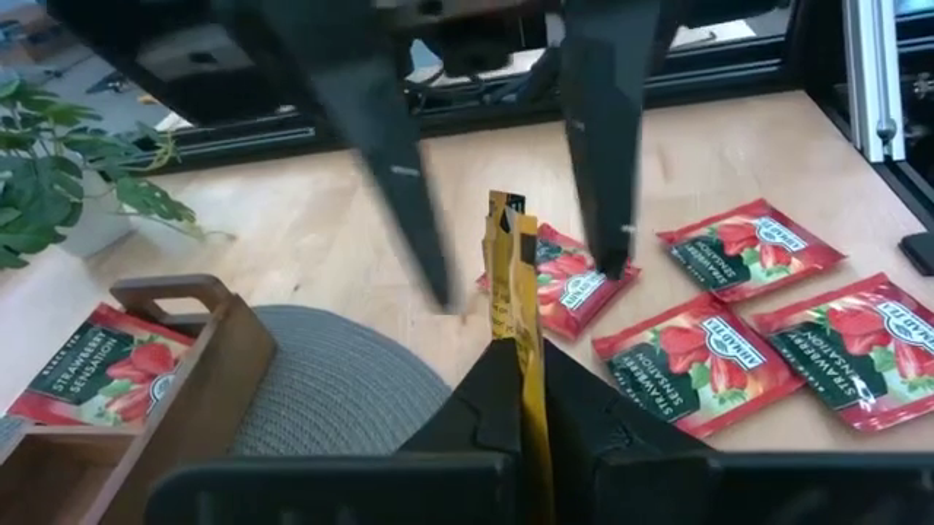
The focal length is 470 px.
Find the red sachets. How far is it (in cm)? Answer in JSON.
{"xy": [686, 350], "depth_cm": 22.8}
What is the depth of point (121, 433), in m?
0.219
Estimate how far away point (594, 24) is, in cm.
10.2
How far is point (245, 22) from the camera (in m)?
0.109
